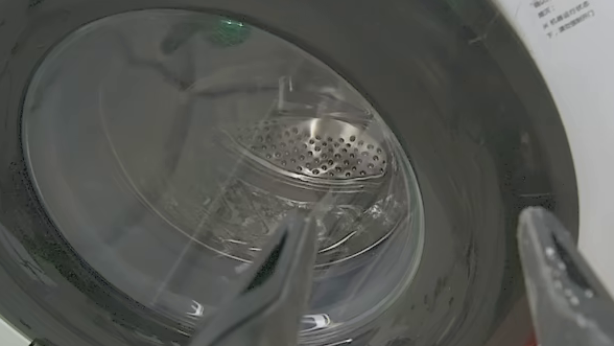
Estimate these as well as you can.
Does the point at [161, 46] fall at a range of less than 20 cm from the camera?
No
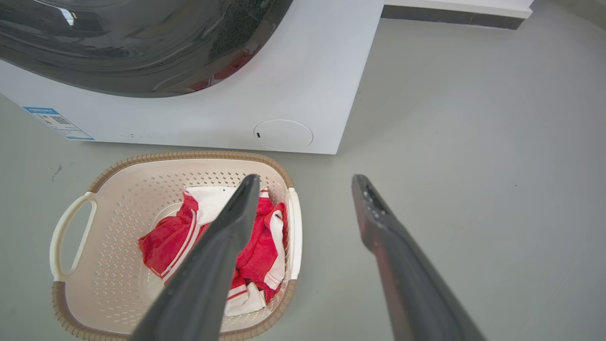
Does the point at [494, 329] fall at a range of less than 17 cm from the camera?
No
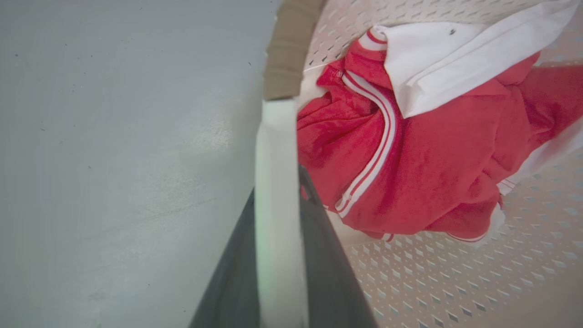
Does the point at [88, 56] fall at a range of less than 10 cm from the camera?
No
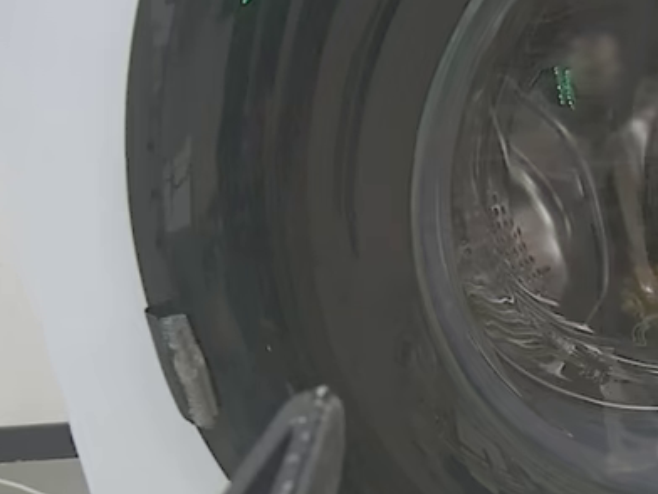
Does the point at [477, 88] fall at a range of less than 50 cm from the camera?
Yes
